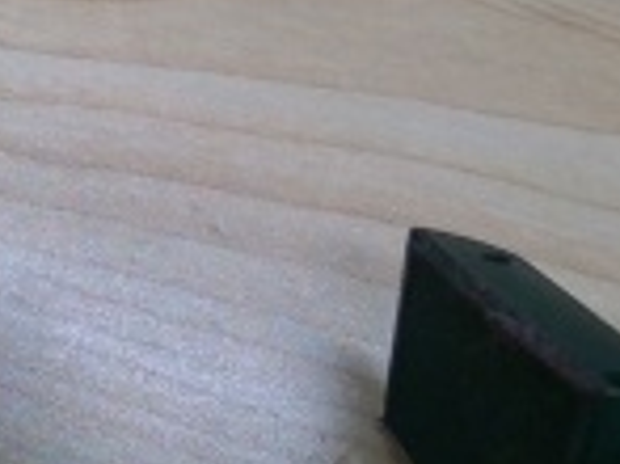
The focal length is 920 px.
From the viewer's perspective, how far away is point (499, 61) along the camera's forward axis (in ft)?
0.474

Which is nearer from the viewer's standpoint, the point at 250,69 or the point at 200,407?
the point at 200,407

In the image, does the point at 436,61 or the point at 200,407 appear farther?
the point at 436,61

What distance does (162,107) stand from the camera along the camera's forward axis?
5.05 inches

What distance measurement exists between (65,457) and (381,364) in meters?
0.039

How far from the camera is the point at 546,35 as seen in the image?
149mm

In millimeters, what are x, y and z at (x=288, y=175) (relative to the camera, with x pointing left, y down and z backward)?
(3, -8, -126)

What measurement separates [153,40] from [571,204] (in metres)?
0.062

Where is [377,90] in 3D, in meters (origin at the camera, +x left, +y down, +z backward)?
(-0.009, -0.020, -0.137)

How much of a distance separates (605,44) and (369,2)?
0.035m

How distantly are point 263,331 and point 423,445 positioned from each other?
0.076ft

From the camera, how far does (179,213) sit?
0.120 meters

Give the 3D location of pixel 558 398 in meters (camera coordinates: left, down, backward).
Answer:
(-0.018, 0.013, -0.074)

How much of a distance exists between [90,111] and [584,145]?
6.8cm

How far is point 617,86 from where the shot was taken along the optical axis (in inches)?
5.74

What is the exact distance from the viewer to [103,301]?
0.111m

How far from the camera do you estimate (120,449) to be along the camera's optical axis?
10.2 cm

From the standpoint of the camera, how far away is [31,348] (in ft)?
0.346

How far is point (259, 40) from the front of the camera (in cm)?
13.9
